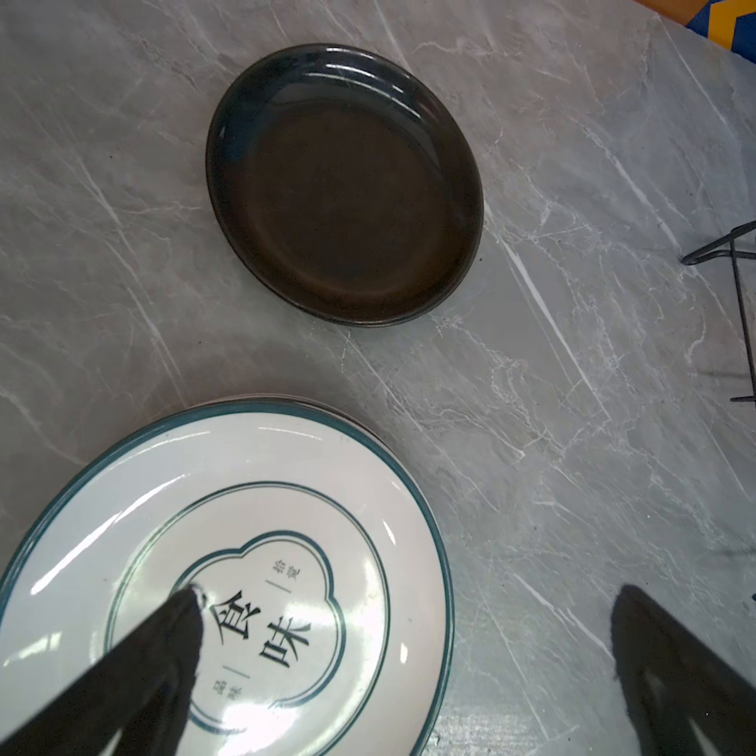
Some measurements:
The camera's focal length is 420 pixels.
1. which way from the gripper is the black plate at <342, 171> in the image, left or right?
Left
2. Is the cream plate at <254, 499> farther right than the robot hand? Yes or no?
No
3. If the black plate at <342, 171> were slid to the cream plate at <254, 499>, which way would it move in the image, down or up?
Down
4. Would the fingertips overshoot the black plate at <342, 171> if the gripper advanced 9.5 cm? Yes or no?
No
